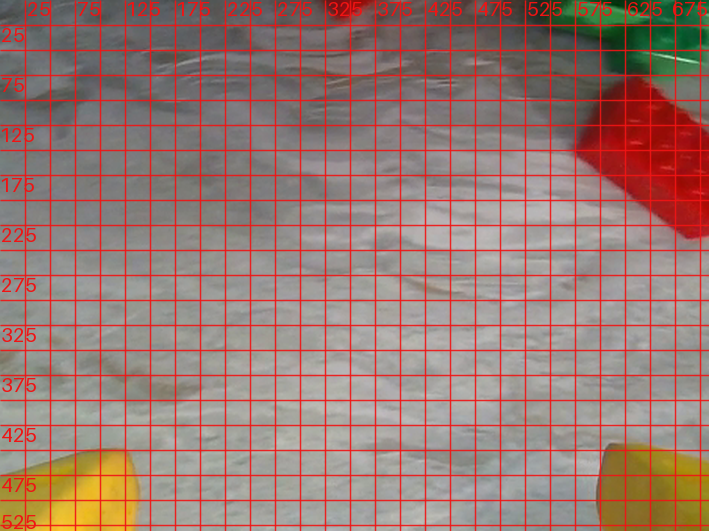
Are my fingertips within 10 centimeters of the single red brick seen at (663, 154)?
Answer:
Nope.
